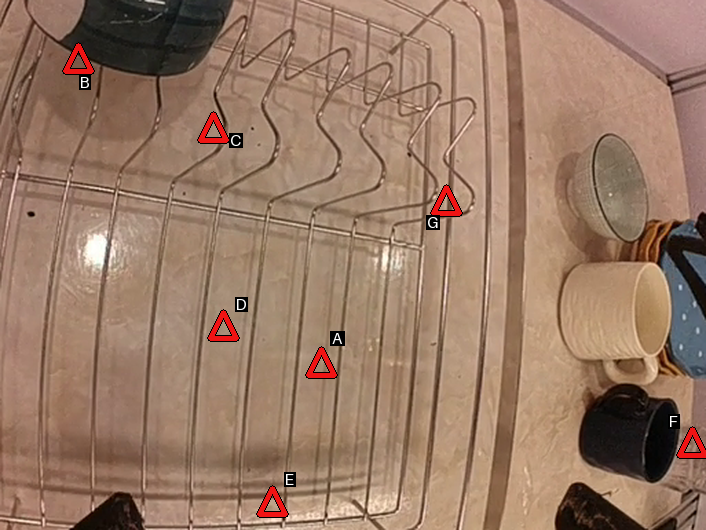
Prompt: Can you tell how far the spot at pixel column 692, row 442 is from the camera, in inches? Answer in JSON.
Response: {"estimate_in": 16.8}

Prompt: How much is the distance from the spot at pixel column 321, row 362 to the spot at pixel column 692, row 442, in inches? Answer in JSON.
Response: {"estimate_in": 17.1}

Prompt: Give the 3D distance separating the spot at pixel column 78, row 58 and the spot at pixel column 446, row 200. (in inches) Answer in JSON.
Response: {"estimate_in": 11.8}

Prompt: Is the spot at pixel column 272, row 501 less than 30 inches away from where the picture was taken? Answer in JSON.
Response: {"estimate": true}

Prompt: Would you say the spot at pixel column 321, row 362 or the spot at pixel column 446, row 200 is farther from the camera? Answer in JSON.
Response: {"estimate": "spot at pixel column 446, row 200"}

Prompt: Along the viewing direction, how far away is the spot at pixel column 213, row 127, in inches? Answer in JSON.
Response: {"estimate_in": 12.0}

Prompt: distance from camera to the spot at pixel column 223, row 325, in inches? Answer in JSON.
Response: {"estimate_in": 11.7}

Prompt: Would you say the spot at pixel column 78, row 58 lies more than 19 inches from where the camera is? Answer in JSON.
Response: {"estimate": false}

